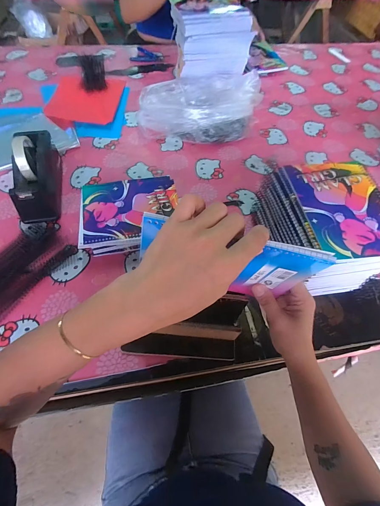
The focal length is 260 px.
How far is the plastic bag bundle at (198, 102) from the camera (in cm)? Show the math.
Endpoints: (138, 112), (260, 99)
Real size ≈ 35.6 cm
Size in the image = √((260 - 138)² + (112 - 99)²) = 123 px
Depth = focal length × real size / size in the image = 260 × 35.6 / 123 = 75.3 cm
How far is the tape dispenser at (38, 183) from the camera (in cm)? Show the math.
Endpoints: (34, 131), (34, 223)
Real size ≈ 20.3 cm
Size in the image = 223 - 131 = 92 px
Depth = focal length × real size / size in the image = 260 × 20.3 / 92 = 57.4 cm
